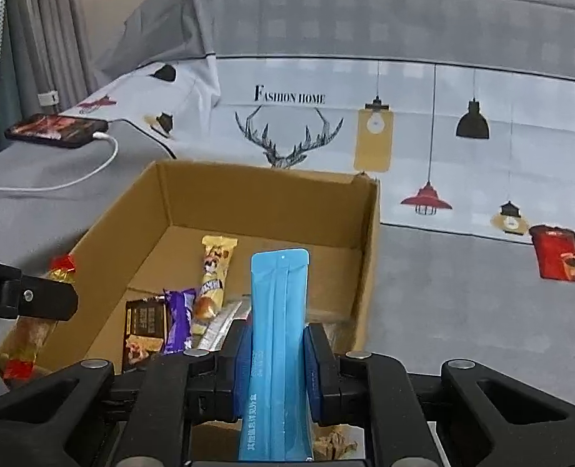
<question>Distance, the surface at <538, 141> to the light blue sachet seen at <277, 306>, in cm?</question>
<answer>70.5</answer>
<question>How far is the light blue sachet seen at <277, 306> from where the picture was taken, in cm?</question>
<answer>14.9</answer>
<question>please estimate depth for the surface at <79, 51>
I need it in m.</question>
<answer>1.095</answer>
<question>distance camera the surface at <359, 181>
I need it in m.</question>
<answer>0.529</answer>
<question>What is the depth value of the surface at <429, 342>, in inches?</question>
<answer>19.2</answer>
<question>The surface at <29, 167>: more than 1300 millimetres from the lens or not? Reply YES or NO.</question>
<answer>NO</answer>
